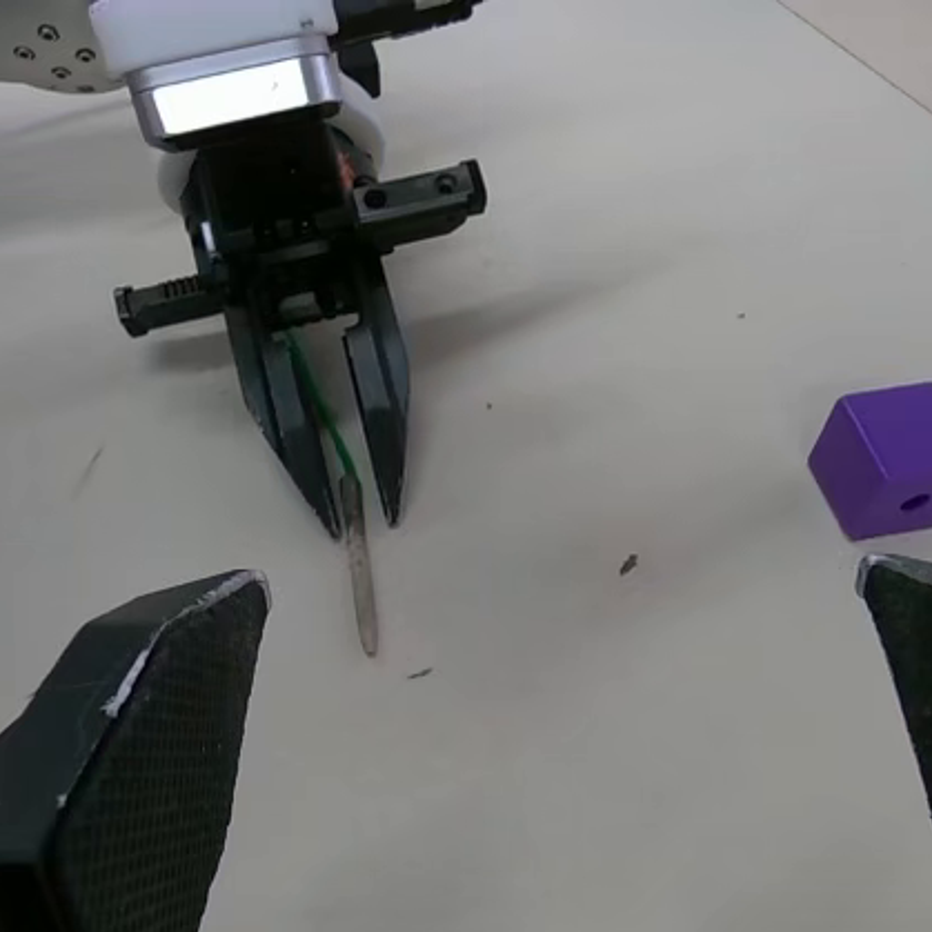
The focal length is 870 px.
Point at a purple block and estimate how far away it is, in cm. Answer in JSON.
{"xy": [893, 459], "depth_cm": 21.5}
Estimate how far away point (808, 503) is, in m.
0.243
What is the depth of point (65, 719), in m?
0.064
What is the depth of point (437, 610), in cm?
22.2
